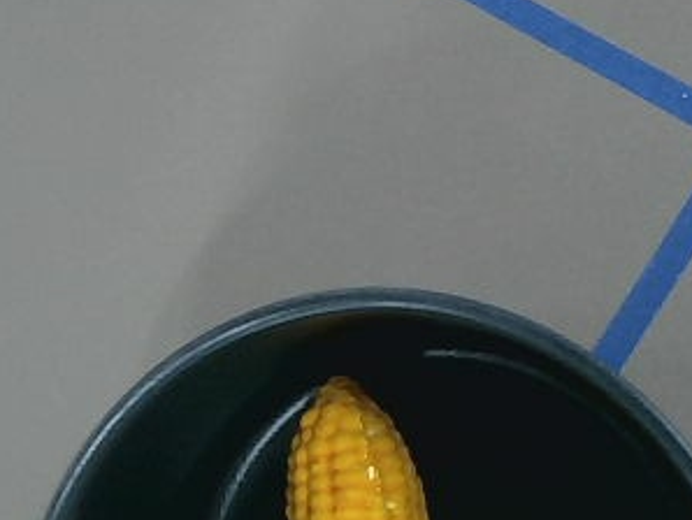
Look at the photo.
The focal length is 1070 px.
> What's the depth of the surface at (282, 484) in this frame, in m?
About 0.33 metres from the camera.
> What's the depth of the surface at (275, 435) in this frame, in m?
About 0.33 metres from the camera.
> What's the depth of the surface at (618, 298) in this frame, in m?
About 0.31 metres from the camera.
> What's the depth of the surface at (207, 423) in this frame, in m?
About 0.30 metres from the camera.
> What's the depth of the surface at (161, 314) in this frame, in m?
About 0.35 metres from the camera.
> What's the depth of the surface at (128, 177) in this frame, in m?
About 0.36 metres from the camera.
